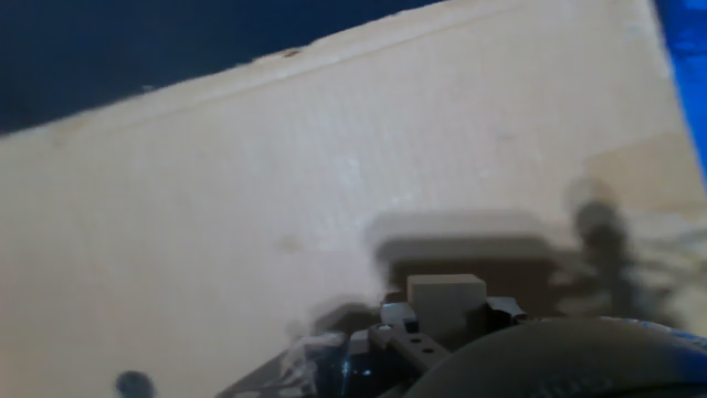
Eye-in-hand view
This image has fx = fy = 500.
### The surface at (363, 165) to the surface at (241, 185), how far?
7.1 cm.

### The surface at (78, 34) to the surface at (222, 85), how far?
8.5 cm.

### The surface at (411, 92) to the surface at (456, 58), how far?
3.2 cm.

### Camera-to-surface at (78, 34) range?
28.1 cm.

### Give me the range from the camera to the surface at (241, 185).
28.4 cm.

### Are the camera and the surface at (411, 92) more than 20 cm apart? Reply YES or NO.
YES.

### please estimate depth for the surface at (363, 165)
28.4 cm.

